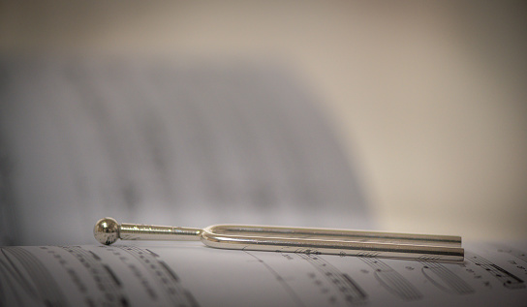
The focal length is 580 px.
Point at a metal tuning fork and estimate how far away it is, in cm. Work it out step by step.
Pixel: (291, 238)
Opposite edges: (93, 230), (462, 250)
Size in the image = √((462 − 93)² + (250 − 230)²) = 370 px
True size ≈ 11.8 cm
Depth = focal length × true size ÷ size in the image = 580 × 11.8 ÷ 370 = 18.5 cm
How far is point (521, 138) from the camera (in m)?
0.248
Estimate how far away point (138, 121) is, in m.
0.242
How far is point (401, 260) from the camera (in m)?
0.179
